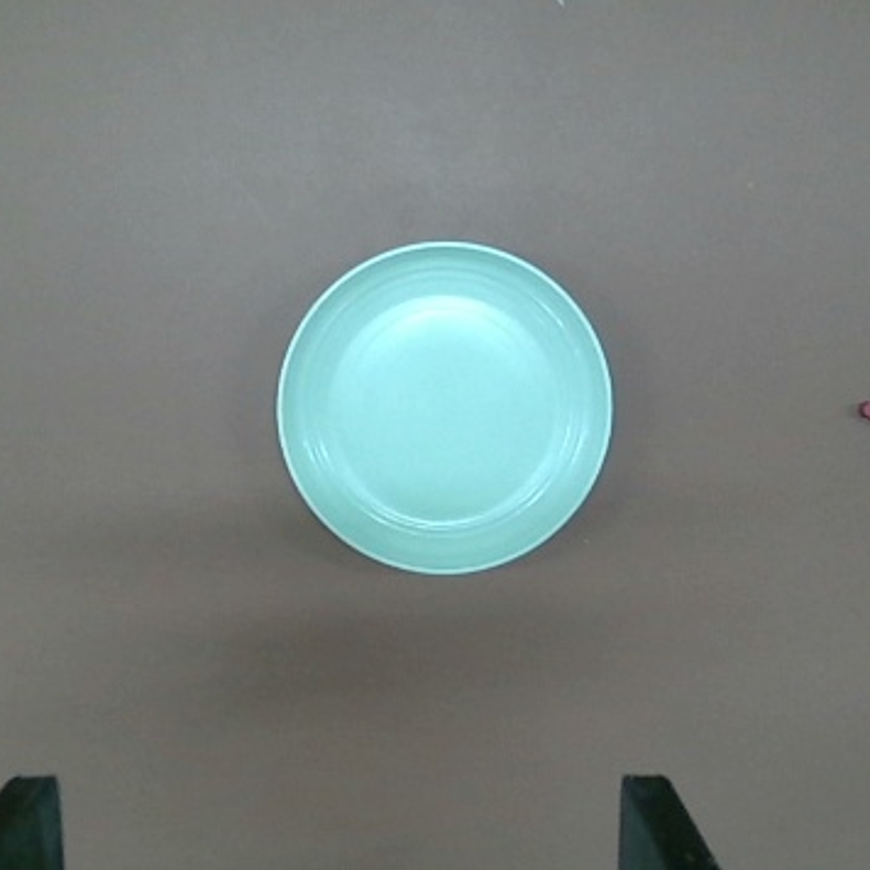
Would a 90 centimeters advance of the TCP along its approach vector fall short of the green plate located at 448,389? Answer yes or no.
No
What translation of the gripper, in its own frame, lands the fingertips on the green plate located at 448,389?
It's 3.7 centimeters to the right, 5.5 centimeters up and 42.0 centimeters forward in the gripper's frame.
